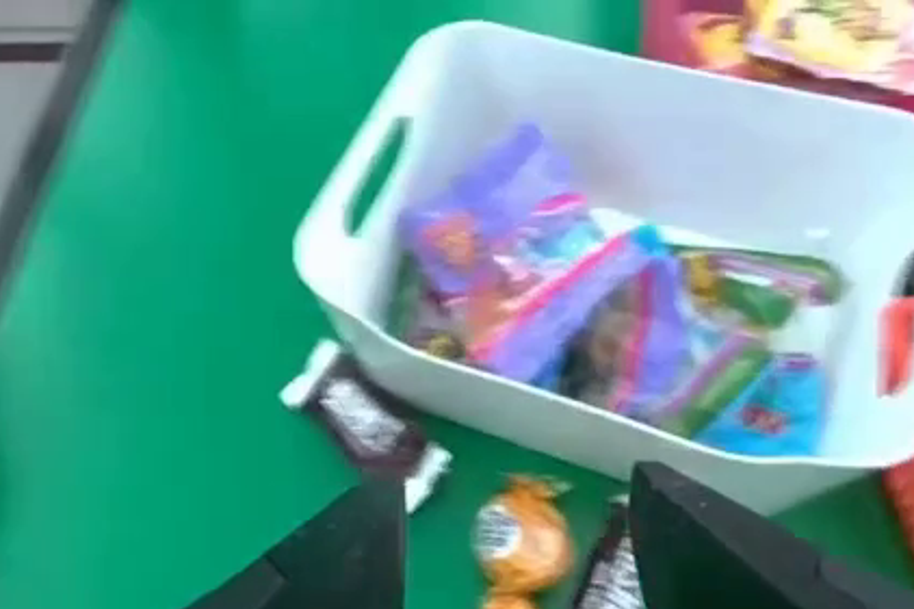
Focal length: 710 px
If the camera wanted to lean toward the white tray near [624, 239], which way would it lean, right or left?
Answer:
Right
Would cropping away the right half of this picture keep the part of the white tray near [624, 239] in view?
Answer:
No
